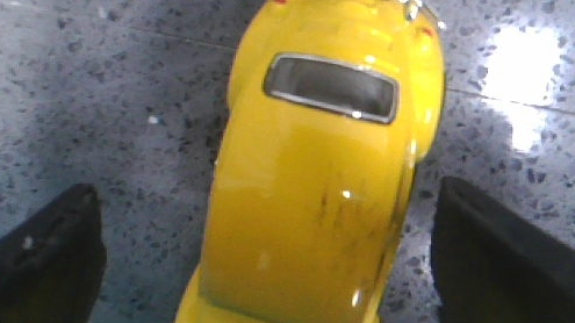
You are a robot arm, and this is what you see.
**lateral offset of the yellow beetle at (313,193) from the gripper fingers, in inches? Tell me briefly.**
0.4 inches to the right, roughly.

